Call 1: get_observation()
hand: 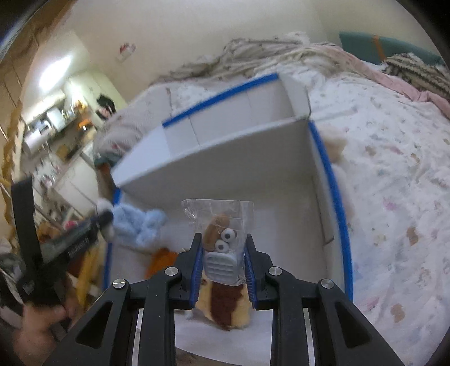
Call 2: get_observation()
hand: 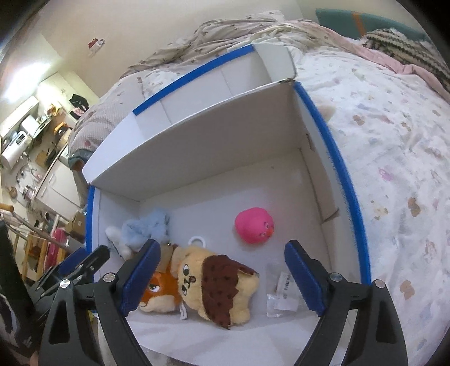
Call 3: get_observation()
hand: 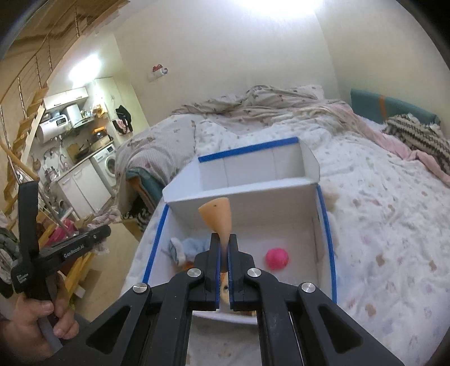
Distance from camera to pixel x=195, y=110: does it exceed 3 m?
no
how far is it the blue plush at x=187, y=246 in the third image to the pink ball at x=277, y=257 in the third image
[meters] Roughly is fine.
The distance from the blue plush at x=187, y=246 in the third image to the pink ball at x=277, y=257 in the third image is 0.20 m.
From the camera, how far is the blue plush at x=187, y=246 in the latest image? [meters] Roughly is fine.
In camera coordinates, the blue plush at x=187, y=246 in the latest image has a depth of 0.37 m.
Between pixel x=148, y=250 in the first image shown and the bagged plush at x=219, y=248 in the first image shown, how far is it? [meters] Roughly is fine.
The Euclidean distance from the bagged plush at x=219, y=248 in the first image shown to pixel x=148, y=250 in the first image shown measures 0.27 m.
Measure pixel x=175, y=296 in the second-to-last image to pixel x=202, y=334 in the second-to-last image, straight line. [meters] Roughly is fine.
The direct distance between pixel x=175, y=296 in the second-to-last image and pixel x=202, y=334 in the second-to-last image works out to 0.08 m.
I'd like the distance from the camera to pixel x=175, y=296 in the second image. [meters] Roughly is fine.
Along the camera's viewing axis, pixel x=175, y=296 in the second image is 0.21 m out.
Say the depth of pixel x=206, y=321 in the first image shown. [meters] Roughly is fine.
Looking through the camera, pixel x=206, y=321 in the first image shown is about 0.21 m away.
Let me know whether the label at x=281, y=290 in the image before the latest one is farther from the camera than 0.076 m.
yes
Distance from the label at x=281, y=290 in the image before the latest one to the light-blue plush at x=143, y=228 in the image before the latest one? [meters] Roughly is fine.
The actual distance between the light-blue plush at x=143, y=228 in the image before the latest one and the label at x=281, y=290 in the image before the latest one is close to 0.22 m.
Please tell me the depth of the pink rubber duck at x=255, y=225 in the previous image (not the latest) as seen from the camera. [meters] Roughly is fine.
From where the picture was taken, the pink rubber duck at x=255, y=225 in the previous image (not the latest) is about 0.19 m away.
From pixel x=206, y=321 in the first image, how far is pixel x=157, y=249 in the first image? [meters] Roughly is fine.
Measured point to point, pixel x=206, y=321 in the first image and pixel x=157, y=249 in the first image are 0.18 m apart.
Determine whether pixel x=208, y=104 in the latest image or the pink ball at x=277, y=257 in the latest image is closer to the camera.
Between pixel x=208, y=104 in the latest image and the pink ball at x=277, y=257 in the latest image, the lens is nearest to the pink ball at x=277, y=257 in the latest image.
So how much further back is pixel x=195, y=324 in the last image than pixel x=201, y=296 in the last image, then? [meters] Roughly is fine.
The distance from the camera to pixel x=195, y=324 in the last image minus the distance to pixel x=201, y=296 in the last image comes out to 0.23 m.
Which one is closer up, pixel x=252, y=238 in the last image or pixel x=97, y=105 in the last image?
Of pixel x=97, y=105 in the last image and pixel x=252, y=238 in the last image, the one nearer the lens is pixel x=252, y=238 in the last image.
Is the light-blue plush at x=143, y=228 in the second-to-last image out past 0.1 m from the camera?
yes
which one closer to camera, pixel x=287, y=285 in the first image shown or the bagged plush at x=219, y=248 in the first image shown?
Checking pixel x=287, y=285 in the first image shown against the bagged plush at x=219, y=248 in the first image shown, the one with less depth is pixel x=287, y=285 in the first image shown.
